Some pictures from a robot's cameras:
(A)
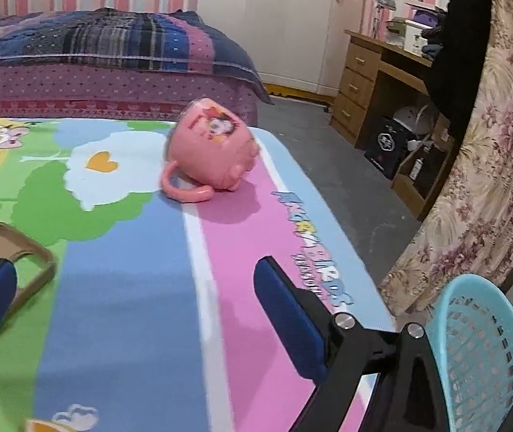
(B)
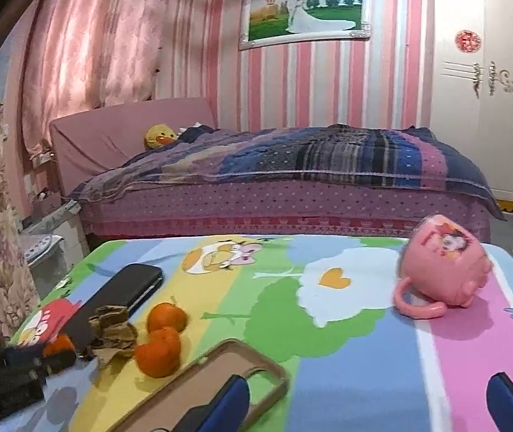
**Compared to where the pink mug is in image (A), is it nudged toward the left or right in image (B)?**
right

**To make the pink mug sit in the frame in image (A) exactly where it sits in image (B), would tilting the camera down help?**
no

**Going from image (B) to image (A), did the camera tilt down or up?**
down

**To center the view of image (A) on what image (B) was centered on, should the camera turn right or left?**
left

